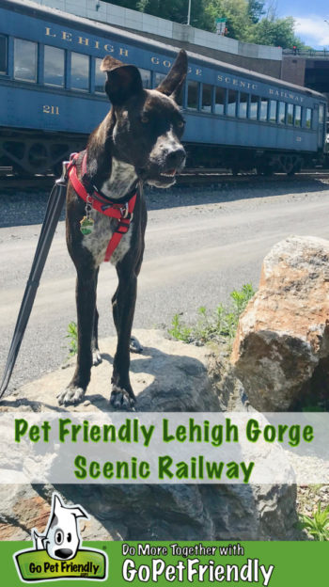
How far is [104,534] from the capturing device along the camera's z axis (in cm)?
282

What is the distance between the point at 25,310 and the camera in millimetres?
3166

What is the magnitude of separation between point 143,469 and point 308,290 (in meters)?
2.10

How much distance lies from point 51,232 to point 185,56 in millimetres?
1050

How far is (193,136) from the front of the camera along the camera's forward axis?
18.4 m

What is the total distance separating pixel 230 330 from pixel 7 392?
2223 mm

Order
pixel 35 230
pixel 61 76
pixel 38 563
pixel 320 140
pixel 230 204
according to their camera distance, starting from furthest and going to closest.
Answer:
pixel 320 140
pixel 230 204
pixel 61 76
pixel 35 230
pixel 38 563

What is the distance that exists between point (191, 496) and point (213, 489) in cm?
28

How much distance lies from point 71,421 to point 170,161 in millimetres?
1333

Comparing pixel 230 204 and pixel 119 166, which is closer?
pixel 119 166

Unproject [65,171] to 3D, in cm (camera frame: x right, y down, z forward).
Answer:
(-49, -61, 309)

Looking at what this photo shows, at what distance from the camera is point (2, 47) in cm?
1265

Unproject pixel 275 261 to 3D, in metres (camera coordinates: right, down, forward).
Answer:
(0.83, -0.23, 4.60)

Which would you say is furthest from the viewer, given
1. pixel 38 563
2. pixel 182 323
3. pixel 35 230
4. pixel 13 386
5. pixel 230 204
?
pixel 230 204

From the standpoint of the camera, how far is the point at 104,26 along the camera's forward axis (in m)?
15.0

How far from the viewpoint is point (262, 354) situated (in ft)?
14.1

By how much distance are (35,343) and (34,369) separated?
634 millimetres

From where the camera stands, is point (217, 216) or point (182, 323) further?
point (217, 216)

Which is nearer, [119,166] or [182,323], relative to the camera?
[119,166]

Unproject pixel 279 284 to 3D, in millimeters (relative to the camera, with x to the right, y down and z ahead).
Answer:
(829, -64, 4473)

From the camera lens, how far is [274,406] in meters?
4.50

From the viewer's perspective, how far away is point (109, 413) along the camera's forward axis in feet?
9.91

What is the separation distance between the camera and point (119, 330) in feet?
9.95
